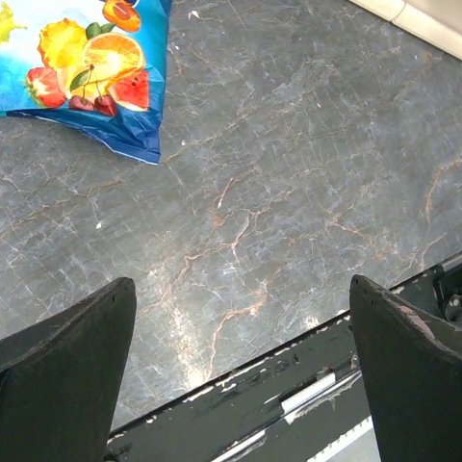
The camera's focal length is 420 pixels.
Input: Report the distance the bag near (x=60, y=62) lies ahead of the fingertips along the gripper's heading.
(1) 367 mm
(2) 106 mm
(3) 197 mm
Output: 3
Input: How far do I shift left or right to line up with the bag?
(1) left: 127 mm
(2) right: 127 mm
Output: 1
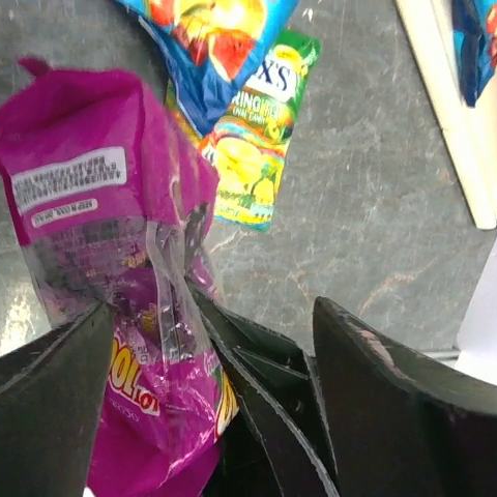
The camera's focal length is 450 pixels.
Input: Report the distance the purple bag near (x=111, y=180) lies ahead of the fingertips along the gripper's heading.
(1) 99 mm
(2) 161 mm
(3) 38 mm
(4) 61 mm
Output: 3
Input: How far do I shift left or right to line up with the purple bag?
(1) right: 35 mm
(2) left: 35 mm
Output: 2
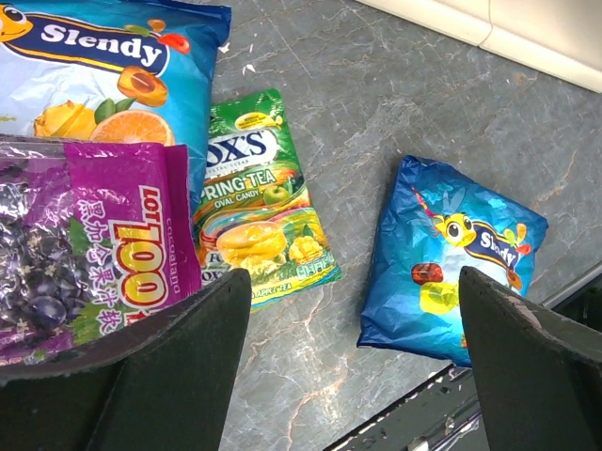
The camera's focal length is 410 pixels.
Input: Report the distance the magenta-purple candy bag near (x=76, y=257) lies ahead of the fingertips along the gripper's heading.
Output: 28 mm.
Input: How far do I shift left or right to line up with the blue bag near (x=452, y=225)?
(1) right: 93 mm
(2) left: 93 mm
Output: 1
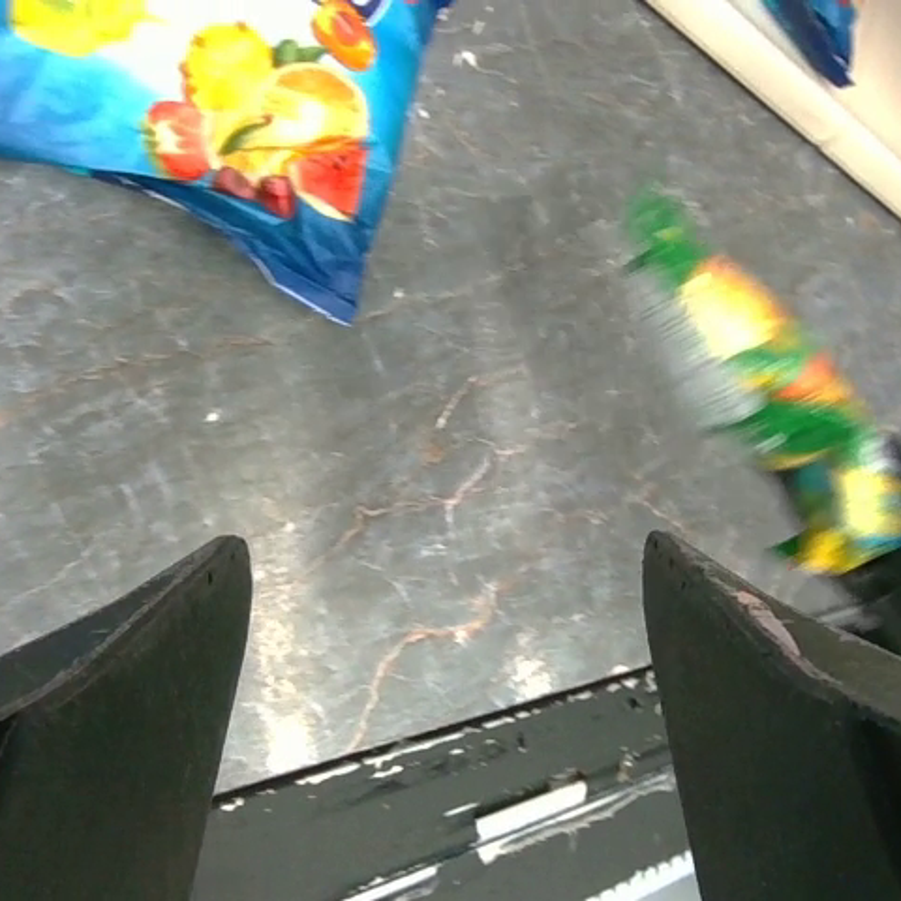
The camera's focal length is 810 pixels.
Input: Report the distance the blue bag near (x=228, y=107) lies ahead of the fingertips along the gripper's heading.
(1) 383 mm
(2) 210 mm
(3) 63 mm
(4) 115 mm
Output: 2
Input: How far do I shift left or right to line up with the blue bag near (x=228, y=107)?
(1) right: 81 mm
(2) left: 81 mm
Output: 2
